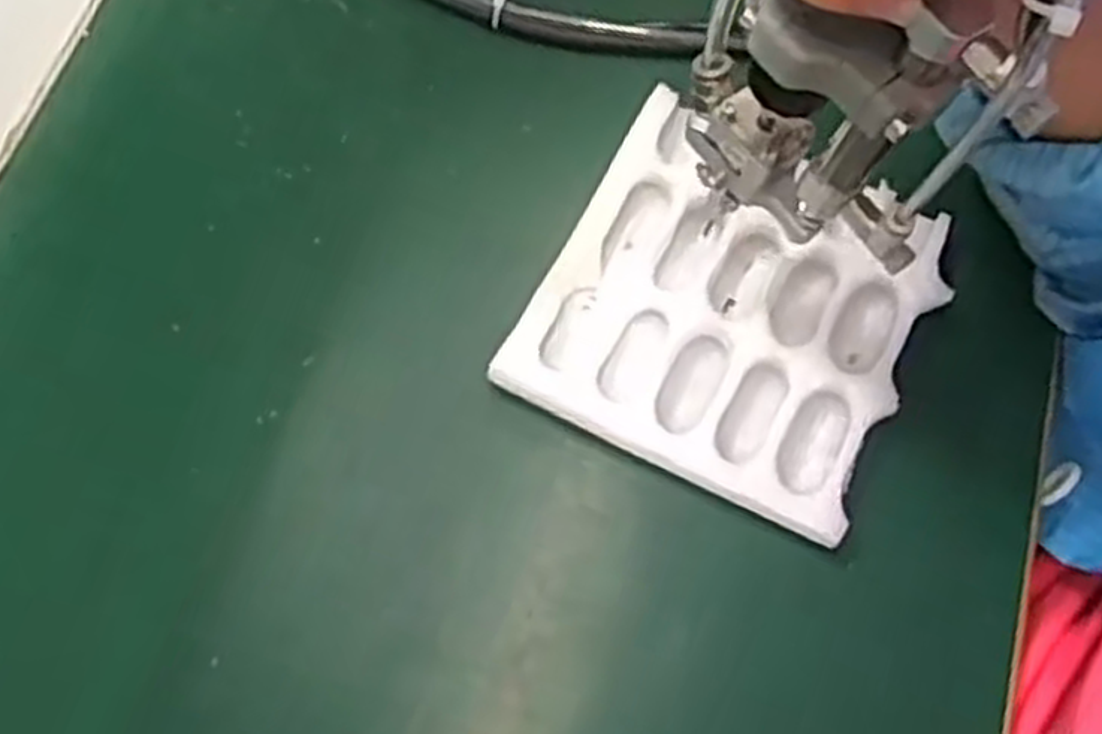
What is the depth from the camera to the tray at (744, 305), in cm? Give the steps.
Opposite edges: (560, 250), (898, 407)
Real size parallel to the image plane ≈ 13.4 cm
Size in pixels = √((898 − 560)² + (407 − 250)²) = 373 px
Focal length ≈ 1120 px
Distance from the camera = focal length × real size ÷ size in pixels = 1120 × 13.4 ÷ 373 = 40.2 cm
